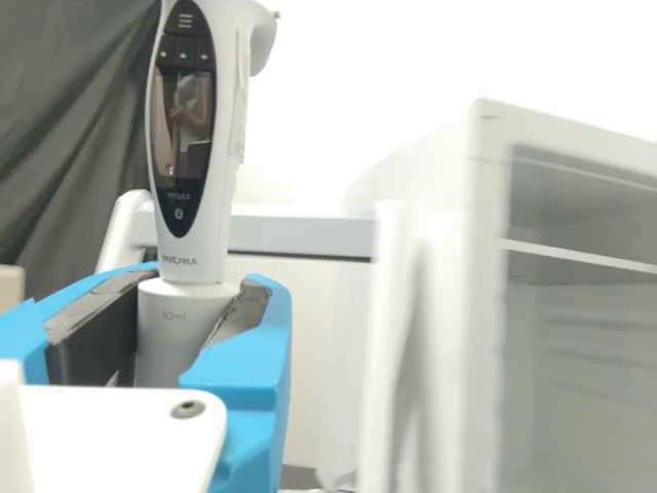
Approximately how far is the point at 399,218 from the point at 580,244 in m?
0.31

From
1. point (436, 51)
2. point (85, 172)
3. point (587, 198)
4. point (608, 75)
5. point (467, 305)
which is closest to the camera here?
point (467, 305)

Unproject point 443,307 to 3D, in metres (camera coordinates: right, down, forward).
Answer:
(0.096, 0.053, 0.387)

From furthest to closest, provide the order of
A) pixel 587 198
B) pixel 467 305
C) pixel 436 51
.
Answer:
pixel 436 51 → pixel 587 198 → pixel 467 305

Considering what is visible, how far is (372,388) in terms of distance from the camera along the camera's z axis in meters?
0.36

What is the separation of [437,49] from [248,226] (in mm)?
671

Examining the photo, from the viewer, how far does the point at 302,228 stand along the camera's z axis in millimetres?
432

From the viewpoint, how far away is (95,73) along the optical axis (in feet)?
3.54

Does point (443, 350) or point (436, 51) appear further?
point (436, 51)

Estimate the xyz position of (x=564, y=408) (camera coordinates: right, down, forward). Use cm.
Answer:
(30.5, 21.4, 59.6)

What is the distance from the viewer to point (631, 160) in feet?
1.41

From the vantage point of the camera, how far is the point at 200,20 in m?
0.10

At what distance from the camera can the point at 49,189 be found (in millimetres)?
1086

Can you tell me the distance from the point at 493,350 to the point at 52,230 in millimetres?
1115

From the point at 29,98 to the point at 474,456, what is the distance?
115.9cm

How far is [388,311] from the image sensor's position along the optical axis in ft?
1.26

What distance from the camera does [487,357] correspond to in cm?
36.1

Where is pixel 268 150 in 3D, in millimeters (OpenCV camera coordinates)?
(-169, -252, 1175)

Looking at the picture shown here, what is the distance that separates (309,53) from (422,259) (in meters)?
0.90

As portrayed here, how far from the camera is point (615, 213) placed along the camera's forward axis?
1.808 ft

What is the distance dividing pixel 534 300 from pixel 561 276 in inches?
5.19

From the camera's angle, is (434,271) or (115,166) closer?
(434,271)

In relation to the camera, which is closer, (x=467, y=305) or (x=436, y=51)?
(x=467, y=305)
